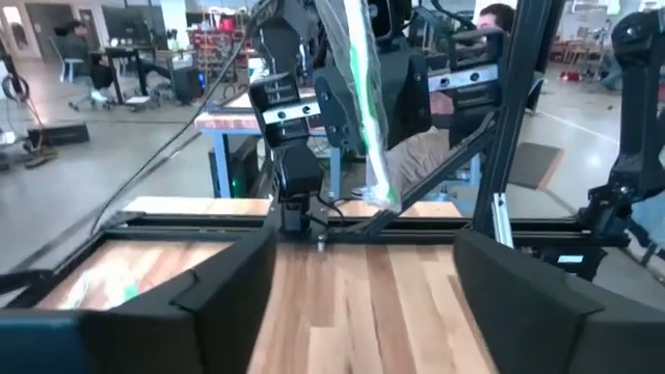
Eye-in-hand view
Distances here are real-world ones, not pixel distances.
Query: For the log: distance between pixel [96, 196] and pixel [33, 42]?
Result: Roughly 3.36 m in a straight line.
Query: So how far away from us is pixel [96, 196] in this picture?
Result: The camera is 2.82 m from pixel [96, 196].
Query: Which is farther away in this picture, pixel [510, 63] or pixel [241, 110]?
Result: Pixel [241, 110], I'd say.
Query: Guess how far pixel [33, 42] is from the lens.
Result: Around 4.51 m.
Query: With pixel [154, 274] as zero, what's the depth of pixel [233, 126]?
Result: 1.07 m more distance.
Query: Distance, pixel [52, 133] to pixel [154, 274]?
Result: Estimated: 4.44 m.
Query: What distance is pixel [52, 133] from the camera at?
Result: Around 3.81 m.
